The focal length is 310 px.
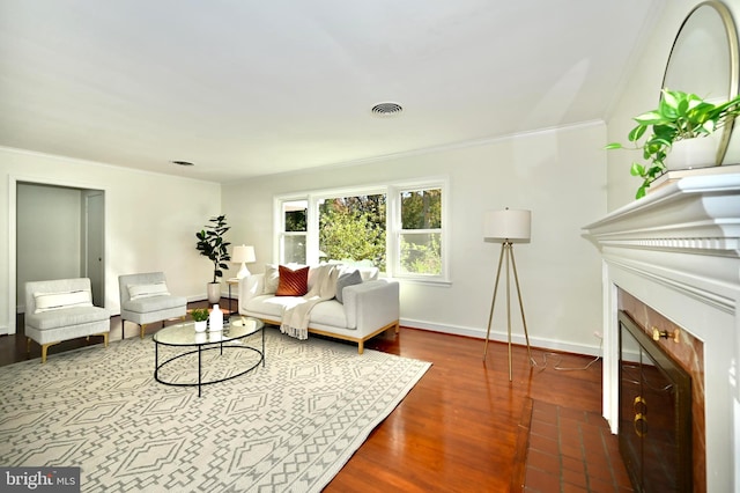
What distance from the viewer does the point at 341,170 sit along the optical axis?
4.89m

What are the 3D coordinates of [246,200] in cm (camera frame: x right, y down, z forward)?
(-248, -92, 615)

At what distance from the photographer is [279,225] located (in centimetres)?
571

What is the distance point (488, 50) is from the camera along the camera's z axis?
196 cm

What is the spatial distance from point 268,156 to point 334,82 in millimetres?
2425

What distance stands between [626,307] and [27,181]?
668 centimetres

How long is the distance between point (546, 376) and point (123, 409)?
342 centimetres

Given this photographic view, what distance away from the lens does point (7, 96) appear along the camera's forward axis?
2.57m

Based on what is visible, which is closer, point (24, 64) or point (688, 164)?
point (688, 164)

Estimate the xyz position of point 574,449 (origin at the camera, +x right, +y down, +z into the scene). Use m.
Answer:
(1.17, 1.16, 1.75)

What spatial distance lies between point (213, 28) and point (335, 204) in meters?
3.38

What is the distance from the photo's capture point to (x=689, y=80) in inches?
48.6

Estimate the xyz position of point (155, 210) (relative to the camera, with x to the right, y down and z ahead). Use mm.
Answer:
(-3865, -656, 5500)

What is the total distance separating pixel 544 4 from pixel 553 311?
2878 millimetres

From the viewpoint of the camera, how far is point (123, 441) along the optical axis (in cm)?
187

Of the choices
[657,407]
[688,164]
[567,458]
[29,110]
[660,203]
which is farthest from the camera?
[29,110]

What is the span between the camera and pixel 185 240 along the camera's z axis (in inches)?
235

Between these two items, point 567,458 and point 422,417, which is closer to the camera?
point 567,458

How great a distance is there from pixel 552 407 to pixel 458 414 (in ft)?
2.25

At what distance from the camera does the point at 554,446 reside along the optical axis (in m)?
1.79

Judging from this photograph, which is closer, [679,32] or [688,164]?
[688,164]

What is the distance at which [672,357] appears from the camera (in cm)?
106

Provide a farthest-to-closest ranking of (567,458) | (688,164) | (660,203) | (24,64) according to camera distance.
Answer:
(24,64), (567,458), (688,164), (660,203)
